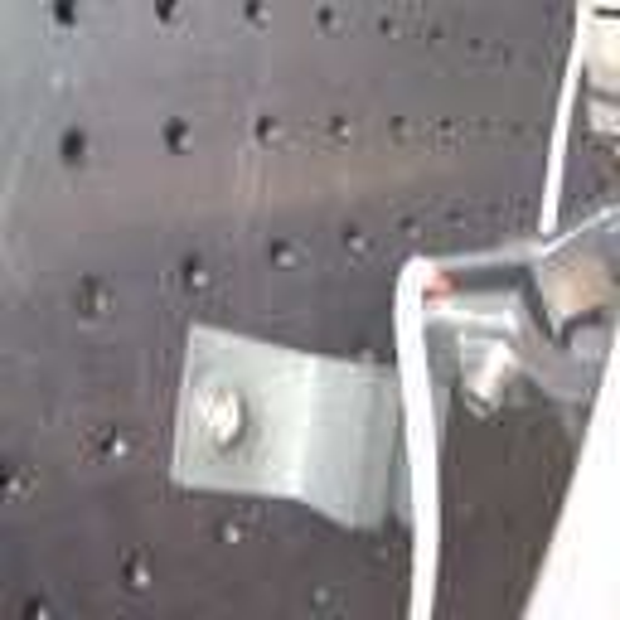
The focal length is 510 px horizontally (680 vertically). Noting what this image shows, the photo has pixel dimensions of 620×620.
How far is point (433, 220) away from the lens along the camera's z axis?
16.1cm

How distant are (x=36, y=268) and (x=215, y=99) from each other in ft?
0.167

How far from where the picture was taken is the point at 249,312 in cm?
12.2

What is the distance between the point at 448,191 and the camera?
166mm

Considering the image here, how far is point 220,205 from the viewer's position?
0.117m

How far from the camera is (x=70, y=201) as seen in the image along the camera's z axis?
0.096 meters

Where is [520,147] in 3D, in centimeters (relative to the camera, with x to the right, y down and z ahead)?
(8.5, -5.2, 19.5)

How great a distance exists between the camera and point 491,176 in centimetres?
18.2

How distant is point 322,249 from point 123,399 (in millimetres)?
59

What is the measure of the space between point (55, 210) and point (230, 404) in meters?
0.049

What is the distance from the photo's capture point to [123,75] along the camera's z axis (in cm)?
10.2

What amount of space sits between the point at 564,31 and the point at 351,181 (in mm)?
167

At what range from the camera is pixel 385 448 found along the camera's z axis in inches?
4.42

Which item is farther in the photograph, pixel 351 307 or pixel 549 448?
pixel 549 448

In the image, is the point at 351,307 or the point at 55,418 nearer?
the point at 55,418

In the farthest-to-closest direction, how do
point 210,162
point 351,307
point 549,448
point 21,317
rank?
point 549,448
point 351,307
point 210,162
point 21,317

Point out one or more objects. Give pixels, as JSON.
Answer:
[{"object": "cable", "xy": [414, 423]}]

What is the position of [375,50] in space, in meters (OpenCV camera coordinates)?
(0.018, -0.060, 0.146)
